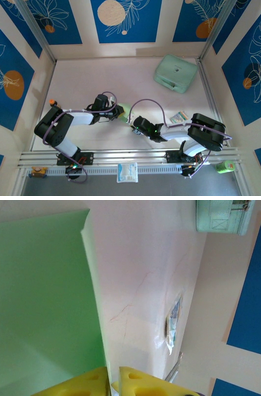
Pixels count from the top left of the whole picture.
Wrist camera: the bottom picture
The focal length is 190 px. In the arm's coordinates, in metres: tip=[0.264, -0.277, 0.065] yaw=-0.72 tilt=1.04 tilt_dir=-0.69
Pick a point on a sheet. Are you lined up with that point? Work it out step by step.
Sheet: at (22, 310)
Going straight down, the gripper lands at: (43, 346)
Offset right in the picture ~ -0.008 m
Offset up in the picture ~ 0.027 m
Picture right, in the arm's axes = (cos(yaw), sin(yaw)) = (cos(-0.72), sin(-0.72)) = (0.752, -0.659)
Picture up, in the arm's axes = (-sin(yaw), cos(yaw)) = (0.659, 0.752)
Move = offset right * picture right + offset up * picture up = -0.008 * (0.752, -0.659) + 0.027 * (0.659, 0.752) = (0.012, 0.026) m
New position = tip + move = (0.264, -0.277) + (0.012, 0.026) = (0.276, -0.251) m
Distance to move = sqrt(0.012**2 + 0.026**2) = 0.029 m
Lined up (within 0.02 m)? 0.029 >= 0.02, so no
